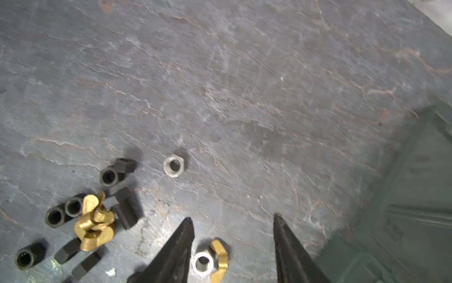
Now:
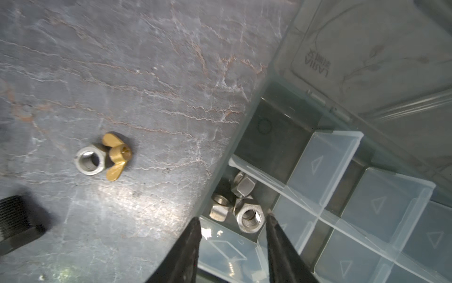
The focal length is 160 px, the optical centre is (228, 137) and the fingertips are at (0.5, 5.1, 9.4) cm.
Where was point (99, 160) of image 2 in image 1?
[209, 263]
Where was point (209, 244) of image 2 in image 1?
out of view
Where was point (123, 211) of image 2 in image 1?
out of view
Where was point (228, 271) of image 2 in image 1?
out of view
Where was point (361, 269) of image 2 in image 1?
out of view
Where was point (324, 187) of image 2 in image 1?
out of view
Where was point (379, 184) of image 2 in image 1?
out of view
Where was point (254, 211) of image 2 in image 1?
out of view
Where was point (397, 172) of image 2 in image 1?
out of view
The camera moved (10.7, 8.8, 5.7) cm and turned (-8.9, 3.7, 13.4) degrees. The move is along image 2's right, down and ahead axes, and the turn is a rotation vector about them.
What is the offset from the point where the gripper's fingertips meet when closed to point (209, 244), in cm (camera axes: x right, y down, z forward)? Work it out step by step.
Same point in image 1: out of view, so can't triangulate
Depth by eye: about 12.8 cm
Right of the camera: about -1.5 cm
Down from the camera: about 8.0 cm
Offset = (right, down, depth) - fingertips = (-1.5, 8.0, 12.8) - (0.5, 5.1, 9.4) = (-2.0, 2.9, 3.4) cm
Is that point where the fingertips would close? no
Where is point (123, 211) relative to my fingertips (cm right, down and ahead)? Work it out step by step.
Same point in image 1: out of view, so can't triangulate
Depth by eye: about 15.5 cm
Right of the camera: about -10.2 cm
Down from the camera: about 6.7 cm
Offset = (right, down, depth) - fingertips = (-10.2, 6.7, 15.5) - (0.5, 5.1, 9.4) = (-10.7, 1.6, 6.1) cm
Is that point where the fingertips would close? no
